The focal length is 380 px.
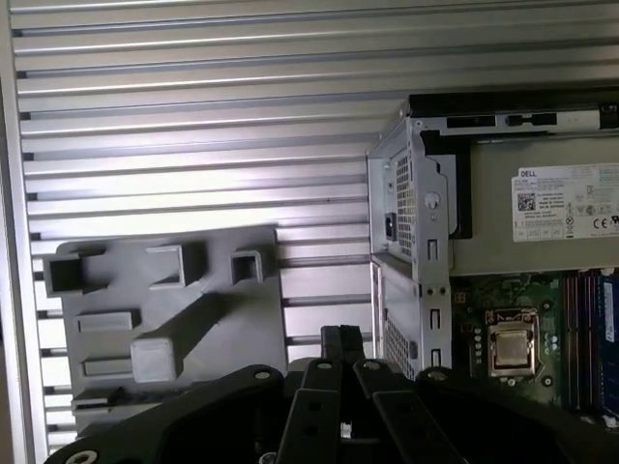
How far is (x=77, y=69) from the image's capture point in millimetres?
368

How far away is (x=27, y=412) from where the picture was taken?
0.392 m

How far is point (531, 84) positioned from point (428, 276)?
0.270m

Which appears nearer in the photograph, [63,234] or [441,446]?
[441,446]

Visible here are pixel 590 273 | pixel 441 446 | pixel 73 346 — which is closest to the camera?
pixel 441 446

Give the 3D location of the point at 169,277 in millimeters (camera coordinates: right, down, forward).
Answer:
(-137, 41, 371)

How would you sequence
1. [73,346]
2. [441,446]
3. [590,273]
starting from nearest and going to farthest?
[441,446] → [590,273] → [73,346]

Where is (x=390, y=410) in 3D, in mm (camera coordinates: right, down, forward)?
(19, 41, 89)

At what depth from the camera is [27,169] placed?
1.237ft

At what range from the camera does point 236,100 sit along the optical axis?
0.367m

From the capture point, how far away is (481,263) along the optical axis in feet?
0.725

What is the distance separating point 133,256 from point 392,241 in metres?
0.248

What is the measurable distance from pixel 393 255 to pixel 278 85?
19.4cm

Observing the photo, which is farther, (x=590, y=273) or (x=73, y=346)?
(x=73, y=346)

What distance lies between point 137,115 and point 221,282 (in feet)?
0.598

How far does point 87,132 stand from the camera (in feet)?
1.224

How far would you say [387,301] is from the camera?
29.8 cm

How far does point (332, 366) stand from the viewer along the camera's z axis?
0.118 meters

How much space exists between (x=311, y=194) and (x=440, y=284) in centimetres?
19.2

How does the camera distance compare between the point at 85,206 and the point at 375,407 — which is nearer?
the point at 375,407

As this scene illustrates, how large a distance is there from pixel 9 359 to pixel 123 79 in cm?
30.6

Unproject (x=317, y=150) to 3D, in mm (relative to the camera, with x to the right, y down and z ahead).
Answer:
(7, -83, 369)

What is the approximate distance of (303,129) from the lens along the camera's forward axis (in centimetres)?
36.8
